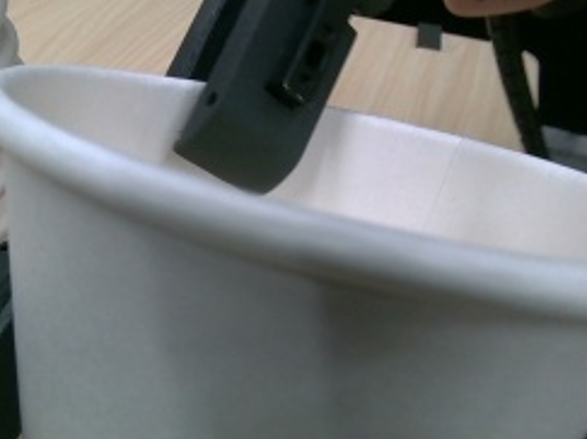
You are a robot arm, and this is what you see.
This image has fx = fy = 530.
Find the real distance, not the image one, between point [428, 32] and point [361, 141]. Answer in cm. No need to be exact. Leave out the unit. 40
Point [361, 141] and the single white paper cup seen at [300, 341]: which of them is farther from the lens? point [361, 141]
How far away does point [105, 372] sit from the point where this was shot, in cm? No need to be exact. Leave out the unit. 5
the depth at point [259, 104], in cm? No need to be exact. Leave out the unit. 10
Estimate the real-world distance between the single white paper cup seen at [300, 341] and point [51, 406]. Answer in cm. No need to be exact. Leave out the unit. 3
Depth reading at point [428, 32], in cm? No need to be exact. Leave out the unit. 47
Along the viewing direction, how far away is point [276, 182], in cm? No need to be exact. Leave out the unit. 11
